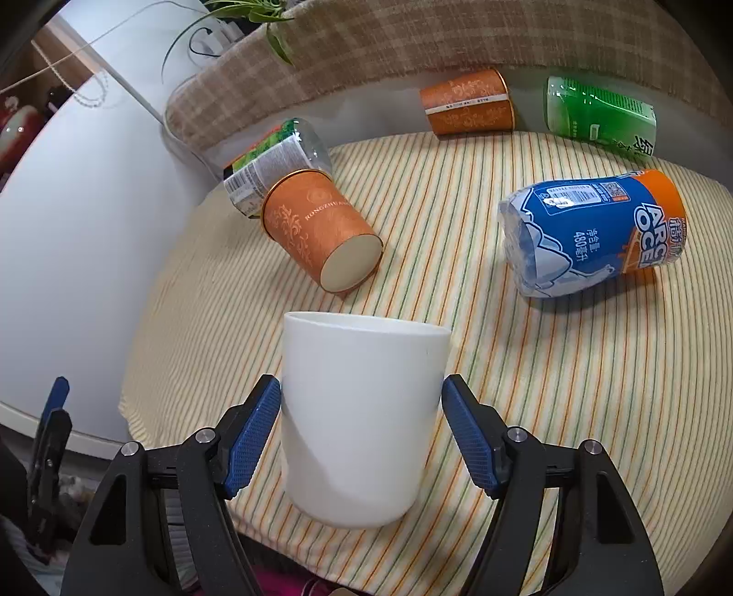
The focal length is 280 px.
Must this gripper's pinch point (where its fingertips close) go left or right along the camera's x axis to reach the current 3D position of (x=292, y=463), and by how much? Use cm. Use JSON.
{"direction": "left", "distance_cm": 2.9}

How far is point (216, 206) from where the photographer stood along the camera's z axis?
39.3 centimetres

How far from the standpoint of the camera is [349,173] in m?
0.278

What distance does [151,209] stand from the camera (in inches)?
15.90

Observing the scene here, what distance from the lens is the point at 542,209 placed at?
107mm

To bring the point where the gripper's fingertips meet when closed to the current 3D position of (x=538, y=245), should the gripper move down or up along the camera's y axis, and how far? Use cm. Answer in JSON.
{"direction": "up", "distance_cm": 6.4}

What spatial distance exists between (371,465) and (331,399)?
0.098 feet

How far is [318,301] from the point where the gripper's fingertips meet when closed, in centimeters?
10.5

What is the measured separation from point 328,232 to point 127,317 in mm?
476

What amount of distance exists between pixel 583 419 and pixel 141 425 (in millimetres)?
452

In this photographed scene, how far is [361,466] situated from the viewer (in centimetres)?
9.0

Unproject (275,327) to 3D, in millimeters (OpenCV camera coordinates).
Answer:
(-72, 19, 228)

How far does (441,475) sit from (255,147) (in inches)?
12.06

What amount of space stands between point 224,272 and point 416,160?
240 mm

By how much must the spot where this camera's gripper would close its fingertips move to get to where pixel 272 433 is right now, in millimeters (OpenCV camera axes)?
(-67, 59, 58)

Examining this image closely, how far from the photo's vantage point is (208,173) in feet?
1.608

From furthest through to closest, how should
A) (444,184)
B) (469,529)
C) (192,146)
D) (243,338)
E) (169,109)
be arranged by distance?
1. (192,146)
2. (169,109)
3. (243,338)
4. (444,184)
5. (469,529)

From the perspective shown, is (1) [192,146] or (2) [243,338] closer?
(2) [243,338]

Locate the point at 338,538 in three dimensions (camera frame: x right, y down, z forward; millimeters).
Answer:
(-15, 151, 135)

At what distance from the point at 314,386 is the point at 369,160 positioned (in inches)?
10.21

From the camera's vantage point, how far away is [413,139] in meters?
0.262

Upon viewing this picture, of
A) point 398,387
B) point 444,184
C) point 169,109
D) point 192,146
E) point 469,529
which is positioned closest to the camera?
point 398,387

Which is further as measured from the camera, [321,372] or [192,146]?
[192,146]

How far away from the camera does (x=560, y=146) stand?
0.184 meters

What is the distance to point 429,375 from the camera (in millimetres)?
99

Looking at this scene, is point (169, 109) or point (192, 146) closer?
point (169, 109)

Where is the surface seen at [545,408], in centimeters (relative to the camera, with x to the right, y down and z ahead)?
(10.2, 5.8, 12.5)
